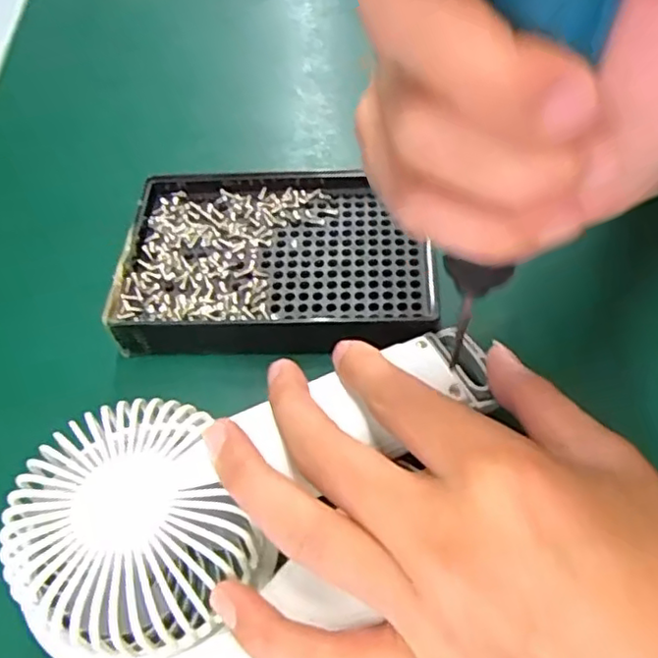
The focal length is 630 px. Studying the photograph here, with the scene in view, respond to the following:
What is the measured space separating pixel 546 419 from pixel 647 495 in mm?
40

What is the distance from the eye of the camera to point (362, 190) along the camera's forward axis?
0.305m

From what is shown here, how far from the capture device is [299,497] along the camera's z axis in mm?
179

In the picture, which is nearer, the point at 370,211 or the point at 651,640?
the point at 651,640

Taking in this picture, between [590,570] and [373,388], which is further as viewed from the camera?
[373,388]

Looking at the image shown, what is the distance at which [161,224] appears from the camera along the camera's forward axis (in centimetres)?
29.9

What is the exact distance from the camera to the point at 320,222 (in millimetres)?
296

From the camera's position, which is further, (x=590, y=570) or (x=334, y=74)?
(x=334, y=74)

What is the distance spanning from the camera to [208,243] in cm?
29.2

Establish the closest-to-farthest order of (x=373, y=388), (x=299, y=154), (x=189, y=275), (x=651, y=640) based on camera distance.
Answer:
(x=651, y=640) → (x=373, y=388) → (x=189, y=275) → (x=299, y=154)

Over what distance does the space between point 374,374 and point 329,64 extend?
256 millimetres

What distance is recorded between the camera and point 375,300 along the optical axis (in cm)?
27.1

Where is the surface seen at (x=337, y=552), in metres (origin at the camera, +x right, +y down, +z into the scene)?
(0.002, 0.061, 0.172)

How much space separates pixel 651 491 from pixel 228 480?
123 millimetres

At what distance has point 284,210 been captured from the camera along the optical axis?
301 mm

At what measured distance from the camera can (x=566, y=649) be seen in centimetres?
15.6

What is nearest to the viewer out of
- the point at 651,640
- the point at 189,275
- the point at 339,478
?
the point at 651,640

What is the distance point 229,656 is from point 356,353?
10.2 centimetres

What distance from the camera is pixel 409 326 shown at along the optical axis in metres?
0.252

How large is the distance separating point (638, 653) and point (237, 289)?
19.6cm

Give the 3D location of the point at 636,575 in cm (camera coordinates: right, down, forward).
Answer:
(7.6, 6.0, 15.4)

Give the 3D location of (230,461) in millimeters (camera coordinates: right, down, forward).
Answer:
(-30, 40, 189)

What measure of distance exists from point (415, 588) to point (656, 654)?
58 millimetres
